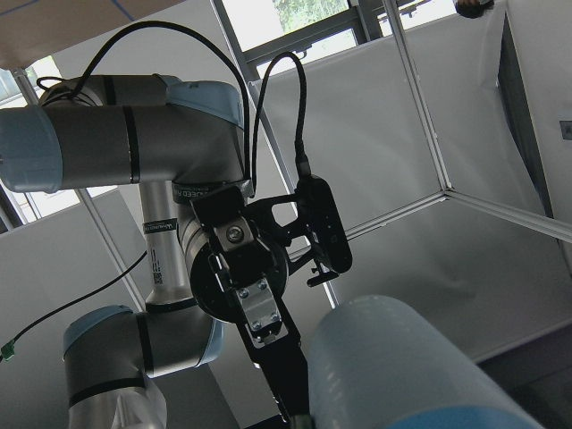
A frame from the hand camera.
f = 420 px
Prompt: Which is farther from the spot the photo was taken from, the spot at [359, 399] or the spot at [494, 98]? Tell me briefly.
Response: The spot at [494, 98] is the more distant one.

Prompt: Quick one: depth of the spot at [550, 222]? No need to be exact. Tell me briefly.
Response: Approximately 105 centimeters.

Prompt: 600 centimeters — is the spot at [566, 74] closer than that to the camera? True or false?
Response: true

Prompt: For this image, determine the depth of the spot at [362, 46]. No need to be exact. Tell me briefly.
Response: 265 centimeters from the camera.

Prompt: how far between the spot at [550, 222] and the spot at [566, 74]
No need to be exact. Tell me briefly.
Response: 186 centimeters or so.

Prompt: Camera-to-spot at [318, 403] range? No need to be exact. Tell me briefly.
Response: Somewhere near 13 centimeters.

